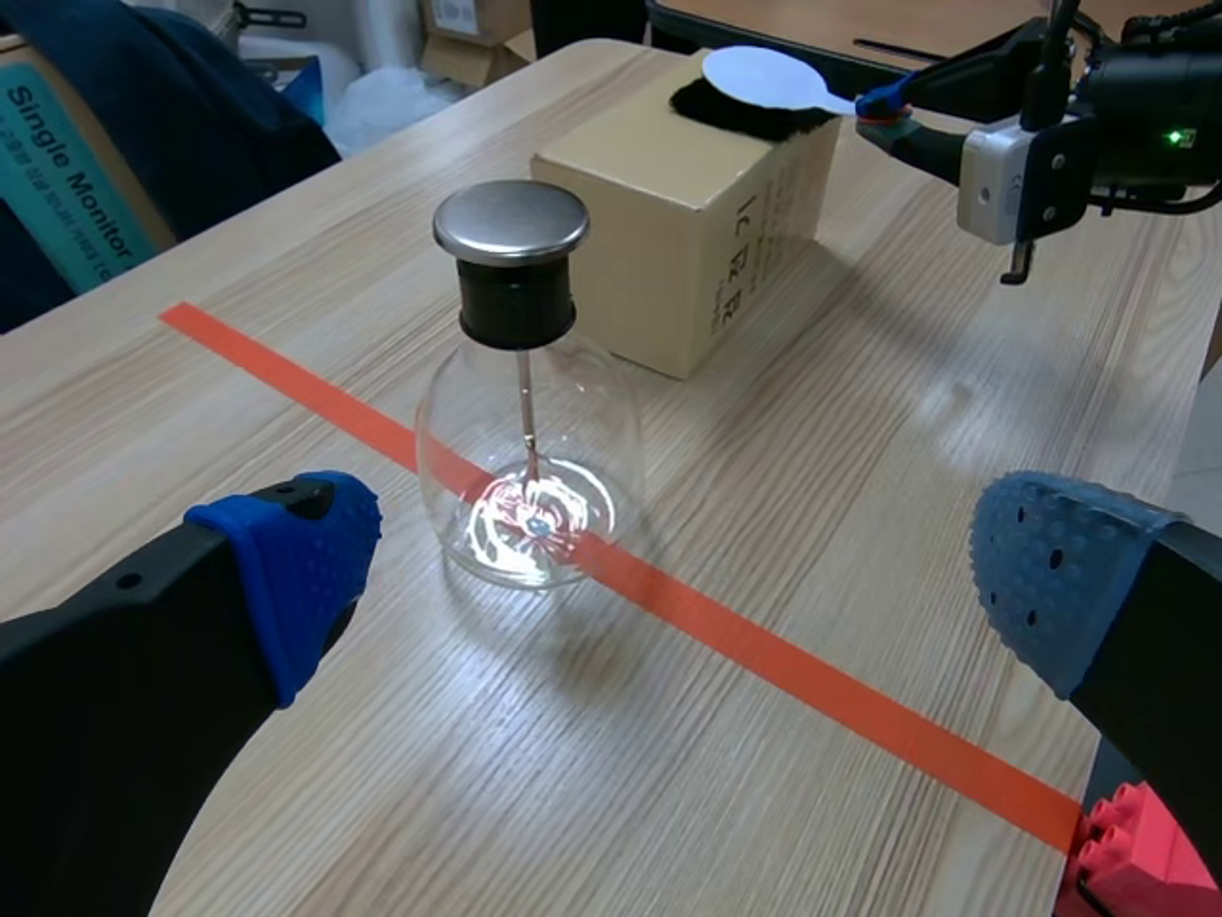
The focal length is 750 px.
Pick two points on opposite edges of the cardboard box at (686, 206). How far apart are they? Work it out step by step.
Physical size: about 13.9 cm
Edge pixels: (589, 120), (769, 279)
Apparent size = sqrt((769 - 589)^2 + (279 - 120)^2) = 240 px
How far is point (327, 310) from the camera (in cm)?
45.7
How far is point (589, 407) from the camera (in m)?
0.279
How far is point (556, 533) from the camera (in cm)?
30.1
